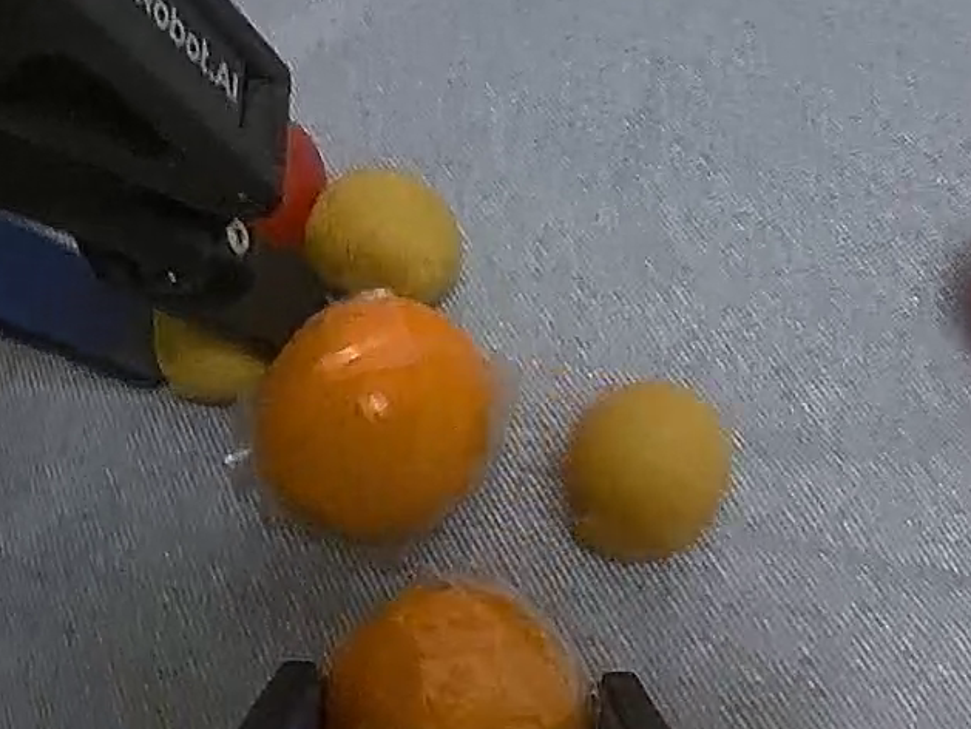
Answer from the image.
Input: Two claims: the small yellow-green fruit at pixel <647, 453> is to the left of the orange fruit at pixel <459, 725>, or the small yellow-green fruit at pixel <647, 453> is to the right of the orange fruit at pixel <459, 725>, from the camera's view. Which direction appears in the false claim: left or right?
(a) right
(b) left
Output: b
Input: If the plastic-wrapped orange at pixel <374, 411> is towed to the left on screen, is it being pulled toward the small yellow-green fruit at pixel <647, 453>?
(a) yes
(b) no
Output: b
